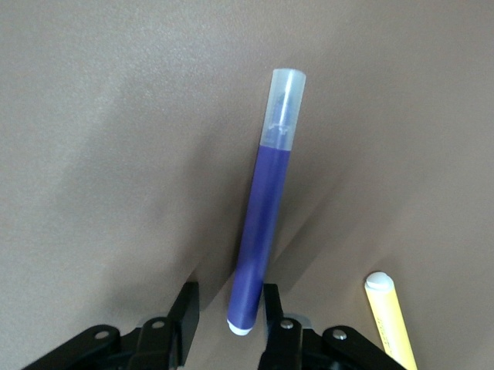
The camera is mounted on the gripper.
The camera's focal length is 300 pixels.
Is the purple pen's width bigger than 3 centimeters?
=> no
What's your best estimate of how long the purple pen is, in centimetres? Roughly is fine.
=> 13
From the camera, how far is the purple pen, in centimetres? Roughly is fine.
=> 14
